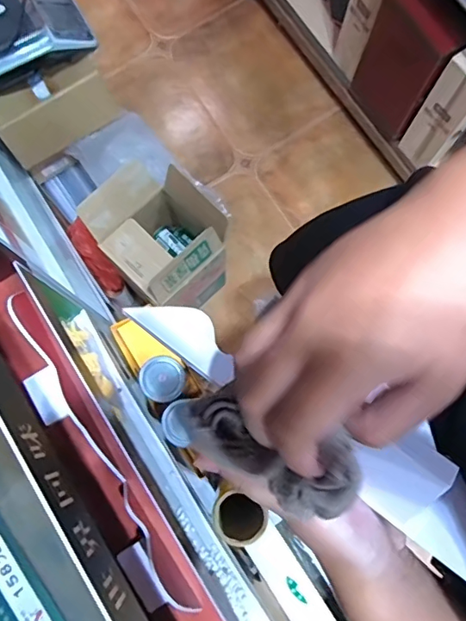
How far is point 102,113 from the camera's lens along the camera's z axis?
1.49m

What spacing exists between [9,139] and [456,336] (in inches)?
59.97

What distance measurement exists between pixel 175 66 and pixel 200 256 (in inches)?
32.55

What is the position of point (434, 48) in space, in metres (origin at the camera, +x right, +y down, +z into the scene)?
(0.431, -0.561, 1.103)

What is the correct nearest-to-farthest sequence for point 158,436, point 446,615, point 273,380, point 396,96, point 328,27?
point 273,380 → point 446,615 → point 158,436 → point 396,96 → point 328,27

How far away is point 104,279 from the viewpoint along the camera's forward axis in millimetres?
1460

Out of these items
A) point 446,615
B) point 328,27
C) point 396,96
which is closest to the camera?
point 446,615

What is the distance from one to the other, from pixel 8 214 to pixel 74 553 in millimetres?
857

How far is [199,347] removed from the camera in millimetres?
346

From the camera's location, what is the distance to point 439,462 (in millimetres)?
261

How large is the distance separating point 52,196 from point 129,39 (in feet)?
2.13

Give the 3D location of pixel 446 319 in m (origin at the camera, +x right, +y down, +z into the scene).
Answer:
(0.091, 0.004, 0.217)

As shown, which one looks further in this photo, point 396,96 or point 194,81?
point 194,81

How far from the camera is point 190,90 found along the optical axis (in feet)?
5.37

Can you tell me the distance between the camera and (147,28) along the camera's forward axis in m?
1.73

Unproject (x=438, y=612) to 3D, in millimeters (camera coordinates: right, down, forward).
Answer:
(123, 181, 301)

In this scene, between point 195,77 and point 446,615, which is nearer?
point 446,615

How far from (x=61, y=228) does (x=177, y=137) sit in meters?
0.49

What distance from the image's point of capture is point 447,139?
122.4 cm

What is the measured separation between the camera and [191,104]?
5.371ft

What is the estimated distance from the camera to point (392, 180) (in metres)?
1.57

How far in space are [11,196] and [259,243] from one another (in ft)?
2.38

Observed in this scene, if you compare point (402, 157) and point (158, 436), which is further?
point (402, 157)
